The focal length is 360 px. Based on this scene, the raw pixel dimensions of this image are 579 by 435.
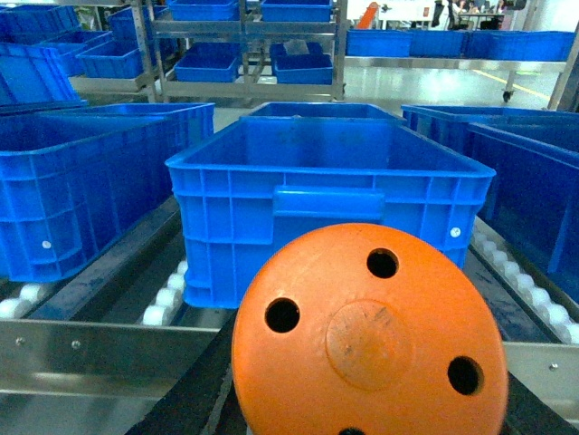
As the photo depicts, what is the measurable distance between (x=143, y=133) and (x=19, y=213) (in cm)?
28.5

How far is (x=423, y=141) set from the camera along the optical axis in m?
0.537

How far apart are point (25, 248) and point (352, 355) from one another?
1.558ft

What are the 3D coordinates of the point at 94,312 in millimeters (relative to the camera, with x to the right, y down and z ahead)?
(-221, 94, 396)

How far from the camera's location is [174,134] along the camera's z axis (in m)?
0.847

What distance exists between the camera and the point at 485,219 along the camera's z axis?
67.1cm

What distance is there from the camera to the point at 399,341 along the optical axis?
2.68 inches

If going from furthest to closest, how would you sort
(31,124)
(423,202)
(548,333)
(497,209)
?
(31,124)
(497,209)
(548,333)
(423,202)

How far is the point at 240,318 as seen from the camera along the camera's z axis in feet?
0.235

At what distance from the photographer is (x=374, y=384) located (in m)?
0.067

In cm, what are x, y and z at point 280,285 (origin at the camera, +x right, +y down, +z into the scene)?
(-0.3, 1.1, 7.1)

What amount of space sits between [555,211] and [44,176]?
0.620m

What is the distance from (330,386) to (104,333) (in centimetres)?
35.3

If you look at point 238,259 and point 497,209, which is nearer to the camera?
point 238,259

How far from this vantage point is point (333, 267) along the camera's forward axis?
7.0cm

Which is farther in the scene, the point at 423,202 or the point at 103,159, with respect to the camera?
the point at 103,159

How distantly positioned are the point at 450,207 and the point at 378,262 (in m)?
0.306

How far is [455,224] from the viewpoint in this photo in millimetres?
357

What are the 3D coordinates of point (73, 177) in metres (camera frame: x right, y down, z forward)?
(-0.272, -0.061, 0.442)

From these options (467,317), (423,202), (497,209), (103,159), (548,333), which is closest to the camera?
(467,317)

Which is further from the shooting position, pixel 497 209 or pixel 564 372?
pixel 497 209

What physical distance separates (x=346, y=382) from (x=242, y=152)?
0.661m

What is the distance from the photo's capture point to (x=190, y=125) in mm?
950
